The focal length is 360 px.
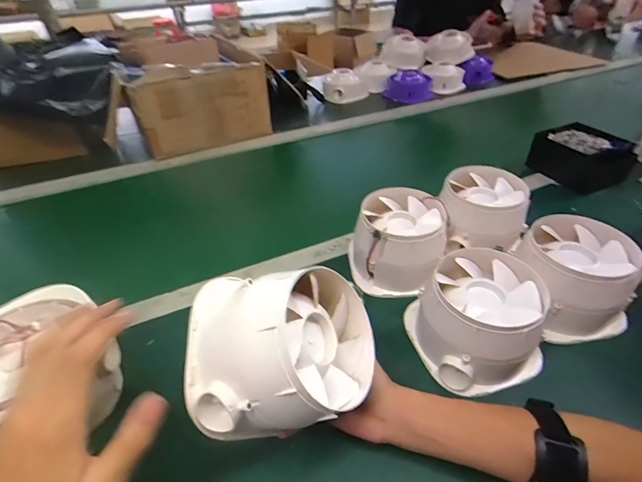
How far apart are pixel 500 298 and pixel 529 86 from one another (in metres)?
1.131

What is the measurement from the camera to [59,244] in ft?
3.547

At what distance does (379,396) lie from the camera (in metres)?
0.333

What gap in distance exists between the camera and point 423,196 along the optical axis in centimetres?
52.2

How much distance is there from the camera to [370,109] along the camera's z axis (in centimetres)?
107.5

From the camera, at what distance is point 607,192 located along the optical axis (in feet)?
2.154

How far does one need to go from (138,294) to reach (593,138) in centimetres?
132.7

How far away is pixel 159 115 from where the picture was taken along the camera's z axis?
2.473 ft

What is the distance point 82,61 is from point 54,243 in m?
0.612

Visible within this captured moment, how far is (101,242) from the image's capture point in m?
1.145

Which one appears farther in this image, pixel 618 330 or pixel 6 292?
pixel 6 292

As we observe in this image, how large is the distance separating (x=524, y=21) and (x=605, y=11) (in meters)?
0.395

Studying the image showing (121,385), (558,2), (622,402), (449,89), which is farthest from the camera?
(558,2)

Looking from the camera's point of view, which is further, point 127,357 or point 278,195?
point 278,195

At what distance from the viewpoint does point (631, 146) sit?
2.087 feet

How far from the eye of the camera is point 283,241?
4.107 feet

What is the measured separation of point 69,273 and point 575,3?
212.2 cm

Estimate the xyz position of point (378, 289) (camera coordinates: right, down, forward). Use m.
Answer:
(0.080, 0.068, 0.499)

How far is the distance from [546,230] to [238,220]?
37.44 inches

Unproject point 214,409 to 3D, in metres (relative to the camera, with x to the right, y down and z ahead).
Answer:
(-0.082, 0.130, 0.276)

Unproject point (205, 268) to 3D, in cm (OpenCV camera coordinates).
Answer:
(-41.3, 9.7, 128.3)

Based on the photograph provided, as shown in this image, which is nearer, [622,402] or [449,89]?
[622,402]

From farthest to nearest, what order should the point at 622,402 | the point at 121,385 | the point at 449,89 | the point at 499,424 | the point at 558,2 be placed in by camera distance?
the point at 558,2
the point at 449,89
the point at 622,402
the point at 121,385
the point at 499,424
